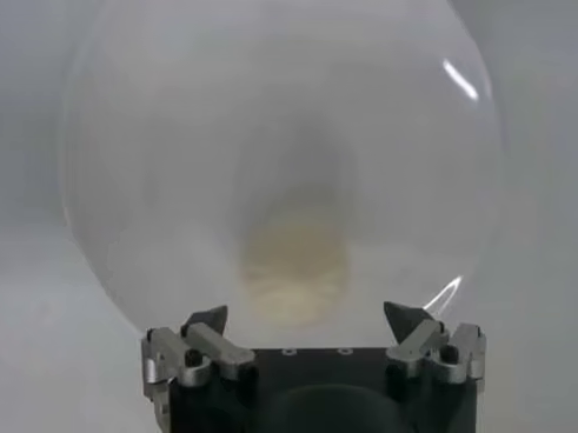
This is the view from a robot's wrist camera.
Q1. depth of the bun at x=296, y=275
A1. About 0.296 metres

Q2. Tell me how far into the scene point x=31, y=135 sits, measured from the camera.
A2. About 0.253 metres

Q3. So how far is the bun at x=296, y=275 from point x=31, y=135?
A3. About 0.204 metres

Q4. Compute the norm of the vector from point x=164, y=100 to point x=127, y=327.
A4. About 0.161 metres

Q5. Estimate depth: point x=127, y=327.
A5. About 0.276 metres

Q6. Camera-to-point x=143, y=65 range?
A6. About 0.249 metres

